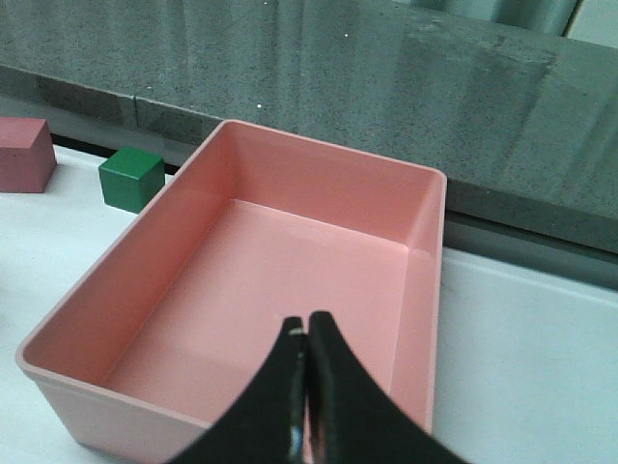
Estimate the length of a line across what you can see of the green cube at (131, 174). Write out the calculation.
Real size ≈ 6.6 cm
Edges: (121, 208), (139, 150)
Size in pixels = √((139 - 121)² + (208 - 150)²) = 61 px
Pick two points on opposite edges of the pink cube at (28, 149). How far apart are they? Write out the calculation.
Real size ≈ 8.1 cm
Edges: (28, 118), (28, 191)
Size in pixels = 191 - 118 = 73 px
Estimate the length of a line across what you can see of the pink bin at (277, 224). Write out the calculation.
Real size ≈ 25.1 cm
Edges: (76, 285), (437, 306)
Size in pixels = √((437 - 76)² + (306 - 285)²) = 362 px
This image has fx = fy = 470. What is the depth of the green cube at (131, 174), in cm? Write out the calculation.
Distance = focal length × real size / size in pixels = 470 × 6.6 / 61 = 50.9 cm
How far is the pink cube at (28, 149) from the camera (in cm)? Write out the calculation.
Distance = focal length × real size / size in pixels = 470 × 8.1 / 73 = 52.2 cm
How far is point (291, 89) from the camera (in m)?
0.605
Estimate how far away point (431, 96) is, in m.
0.650
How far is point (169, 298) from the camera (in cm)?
43.4
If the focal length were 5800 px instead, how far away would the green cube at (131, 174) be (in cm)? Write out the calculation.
Distance = focal length × real size / size in pixels = 5800 × 6.6 / 61 = 627.5 cm
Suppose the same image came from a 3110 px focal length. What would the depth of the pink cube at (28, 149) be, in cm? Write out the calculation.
Distance = focal length × real size / size in pixels = 3110 × 8.1 / 73 = 345.1 cm
